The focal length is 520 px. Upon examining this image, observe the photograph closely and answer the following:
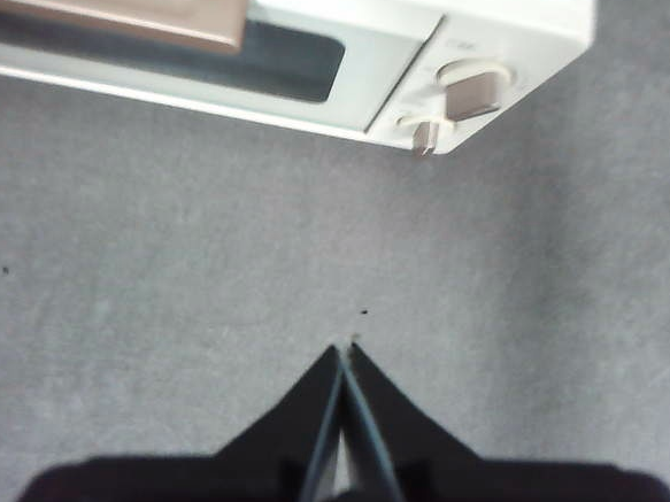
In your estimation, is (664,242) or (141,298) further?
(664,242)

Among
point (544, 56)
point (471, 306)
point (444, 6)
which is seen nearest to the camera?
point (444, 6)

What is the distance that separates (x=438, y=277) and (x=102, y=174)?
10.02 inches

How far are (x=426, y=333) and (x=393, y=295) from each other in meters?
0.04

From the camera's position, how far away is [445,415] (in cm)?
39.1

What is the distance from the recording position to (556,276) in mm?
416

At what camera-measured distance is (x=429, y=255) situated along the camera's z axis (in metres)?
0.40

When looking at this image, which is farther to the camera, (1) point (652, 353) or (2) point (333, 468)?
(1) point (652, 353)

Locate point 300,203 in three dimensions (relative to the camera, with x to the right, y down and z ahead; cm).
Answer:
(-2.6, -3.5, 38.8)

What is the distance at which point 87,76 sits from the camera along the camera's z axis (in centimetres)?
33.3

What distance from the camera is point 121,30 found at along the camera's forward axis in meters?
0.20

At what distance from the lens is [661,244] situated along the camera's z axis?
0.43m

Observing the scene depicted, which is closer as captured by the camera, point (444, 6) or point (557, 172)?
point (444, 6)

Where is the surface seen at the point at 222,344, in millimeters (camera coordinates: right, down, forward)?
(-80, 66, 370)

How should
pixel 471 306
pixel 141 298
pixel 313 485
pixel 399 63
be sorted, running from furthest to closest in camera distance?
pixel 471 306
pixel 141 298
pixel 399 63
pixel 313 485

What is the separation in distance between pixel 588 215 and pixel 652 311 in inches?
3.83

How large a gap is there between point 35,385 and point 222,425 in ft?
0.41

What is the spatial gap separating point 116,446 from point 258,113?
0.804ft

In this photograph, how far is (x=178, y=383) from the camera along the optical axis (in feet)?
1.19

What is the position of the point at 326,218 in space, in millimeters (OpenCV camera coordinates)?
(-6, -24, 390)

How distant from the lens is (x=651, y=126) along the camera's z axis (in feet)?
1.46

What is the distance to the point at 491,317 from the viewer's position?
0.40 metres

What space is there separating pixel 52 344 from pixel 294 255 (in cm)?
17.2
